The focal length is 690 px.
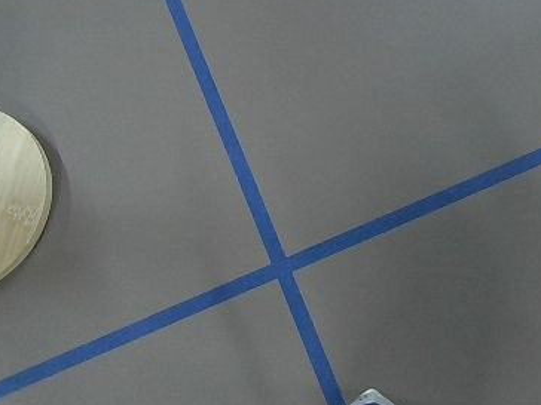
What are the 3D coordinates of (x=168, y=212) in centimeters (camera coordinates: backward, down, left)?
(-45.0, 0.6, 6.5)

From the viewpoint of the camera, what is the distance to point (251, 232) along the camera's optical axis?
1.440ft

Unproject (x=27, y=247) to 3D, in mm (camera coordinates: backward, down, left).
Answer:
(-446, 28, 151)

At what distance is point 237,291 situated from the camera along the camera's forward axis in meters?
0.43

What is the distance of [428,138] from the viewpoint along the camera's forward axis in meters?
0.44

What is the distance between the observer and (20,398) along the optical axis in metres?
0.43

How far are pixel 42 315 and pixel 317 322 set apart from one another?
0.17m

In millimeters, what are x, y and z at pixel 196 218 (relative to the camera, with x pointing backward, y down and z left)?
(-446, 10, 46)

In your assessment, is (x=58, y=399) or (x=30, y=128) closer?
(x=58, y=399)

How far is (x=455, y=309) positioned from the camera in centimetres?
40.9

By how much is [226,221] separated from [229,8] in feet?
0.50

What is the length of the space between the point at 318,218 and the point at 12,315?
20.0 cm

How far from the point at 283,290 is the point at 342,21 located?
186 millimetres

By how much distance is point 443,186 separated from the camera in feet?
1.41

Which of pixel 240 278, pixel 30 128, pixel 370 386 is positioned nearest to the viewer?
pixel 370 386

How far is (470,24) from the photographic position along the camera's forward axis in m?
0.45

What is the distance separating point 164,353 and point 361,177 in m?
0.16

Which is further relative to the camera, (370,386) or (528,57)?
(528,57)

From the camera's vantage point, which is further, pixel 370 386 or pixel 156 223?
pixel 156 223

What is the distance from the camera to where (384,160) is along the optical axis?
0.44 metres

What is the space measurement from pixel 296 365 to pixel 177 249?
104 mm

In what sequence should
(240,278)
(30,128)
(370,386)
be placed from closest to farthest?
(370,386) → (240,278) → (30,128)

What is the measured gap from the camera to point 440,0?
45.9 cm
